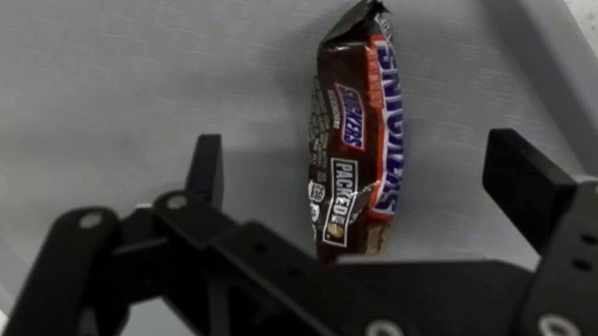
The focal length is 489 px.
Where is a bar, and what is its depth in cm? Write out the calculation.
Location: (355, 149)
Edge pixels: (308, 129), (403, 129)
Apparent size = 403 - 308 = 95 px
Real size: about 3.8 cm
Depth = focal length * real size / apparent size = 489 * 3.8 / 95 = 19.6 cm
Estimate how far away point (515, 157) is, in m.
0.139
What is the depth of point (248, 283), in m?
0.084
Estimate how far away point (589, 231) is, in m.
0.091
